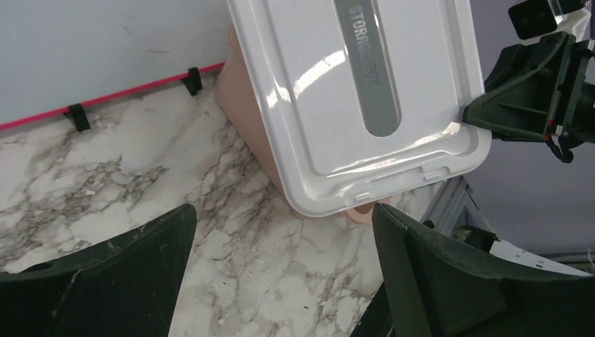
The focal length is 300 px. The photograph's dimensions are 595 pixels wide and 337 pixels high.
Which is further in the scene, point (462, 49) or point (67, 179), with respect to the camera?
point (67, 179)

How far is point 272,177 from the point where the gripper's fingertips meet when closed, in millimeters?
322

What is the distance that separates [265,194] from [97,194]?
0.219 meters

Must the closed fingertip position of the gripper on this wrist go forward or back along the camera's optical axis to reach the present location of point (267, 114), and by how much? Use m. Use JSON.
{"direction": "forward", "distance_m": 0.112}

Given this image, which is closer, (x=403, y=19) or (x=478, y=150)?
(x=403, y=19)

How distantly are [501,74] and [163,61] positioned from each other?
1.287 feet

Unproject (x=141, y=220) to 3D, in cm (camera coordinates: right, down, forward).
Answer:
(-19.3, 5.8, 36.6)

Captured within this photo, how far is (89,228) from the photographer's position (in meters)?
0.335

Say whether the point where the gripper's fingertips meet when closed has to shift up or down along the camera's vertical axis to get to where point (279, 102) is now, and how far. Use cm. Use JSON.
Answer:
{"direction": "up", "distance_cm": 8.0}

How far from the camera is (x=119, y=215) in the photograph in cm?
35.5

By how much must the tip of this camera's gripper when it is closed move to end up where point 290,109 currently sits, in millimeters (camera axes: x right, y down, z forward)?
(-1, -74, 122)

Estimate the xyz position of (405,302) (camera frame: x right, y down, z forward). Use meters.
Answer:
(0.037, 0.046, 0.106)

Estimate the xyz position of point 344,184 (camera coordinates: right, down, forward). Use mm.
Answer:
(42, 12, 288)

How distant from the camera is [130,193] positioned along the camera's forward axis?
36.7 centimetres

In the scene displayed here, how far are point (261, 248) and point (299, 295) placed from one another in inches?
3.73

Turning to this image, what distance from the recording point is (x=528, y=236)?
0.773 m

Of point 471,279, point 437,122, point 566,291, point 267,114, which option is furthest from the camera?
point 437,122

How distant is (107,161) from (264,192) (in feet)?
0.698

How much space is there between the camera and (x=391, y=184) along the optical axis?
0.292m

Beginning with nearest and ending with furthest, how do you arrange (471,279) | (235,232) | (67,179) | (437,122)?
(471,279) → (437,122) → (67,179) → (235,232)

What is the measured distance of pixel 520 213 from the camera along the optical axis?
2.478 feet

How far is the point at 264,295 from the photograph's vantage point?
428 millimetres

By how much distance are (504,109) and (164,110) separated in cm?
40.4

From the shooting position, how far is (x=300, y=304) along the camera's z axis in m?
0.455

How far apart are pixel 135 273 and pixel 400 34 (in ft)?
0.921

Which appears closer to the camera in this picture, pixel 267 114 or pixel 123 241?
pixel 123 241

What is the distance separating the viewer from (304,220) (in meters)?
0.500
